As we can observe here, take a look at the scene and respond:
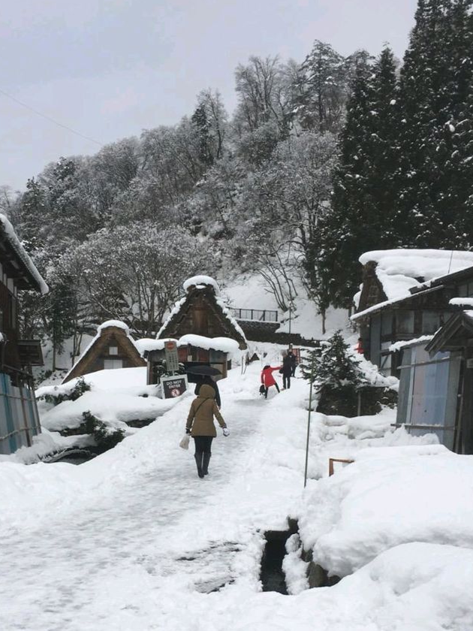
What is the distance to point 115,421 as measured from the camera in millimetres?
22346

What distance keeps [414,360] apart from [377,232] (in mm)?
23776

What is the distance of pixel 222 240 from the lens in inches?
2433

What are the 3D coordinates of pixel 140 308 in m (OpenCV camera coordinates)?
(-7.33, -0.55, 42.72)

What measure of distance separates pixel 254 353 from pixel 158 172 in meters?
37.0

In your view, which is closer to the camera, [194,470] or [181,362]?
[194,470]

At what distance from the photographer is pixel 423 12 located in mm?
50590

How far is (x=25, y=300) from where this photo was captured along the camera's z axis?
4544 centimetres

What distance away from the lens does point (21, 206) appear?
232 ft

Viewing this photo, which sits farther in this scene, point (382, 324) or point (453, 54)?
point (453, 54)

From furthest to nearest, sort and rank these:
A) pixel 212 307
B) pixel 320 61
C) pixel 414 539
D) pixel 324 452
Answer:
pixel 320 61 > pixel 212 307 > pixel 324 452 > pixel 414 539

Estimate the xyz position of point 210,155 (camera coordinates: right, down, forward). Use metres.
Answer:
(-3.40, -20.92, 73.76)

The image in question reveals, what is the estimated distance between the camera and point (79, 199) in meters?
69.3

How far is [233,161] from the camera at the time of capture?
65747 mm

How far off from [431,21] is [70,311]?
3963 cm

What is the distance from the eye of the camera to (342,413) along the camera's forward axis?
762 inches

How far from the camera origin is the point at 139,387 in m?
26.0

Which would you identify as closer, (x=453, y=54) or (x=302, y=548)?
(x=302, y=548)

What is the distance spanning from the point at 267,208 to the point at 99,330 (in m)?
23.1

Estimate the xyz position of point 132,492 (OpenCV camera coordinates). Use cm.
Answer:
(-184, 313, 995)

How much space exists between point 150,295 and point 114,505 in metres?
36.6

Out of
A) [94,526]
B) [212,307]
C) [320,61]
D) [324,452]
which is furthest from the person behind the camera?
[320,61]

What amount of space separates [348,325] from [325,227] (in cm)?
870
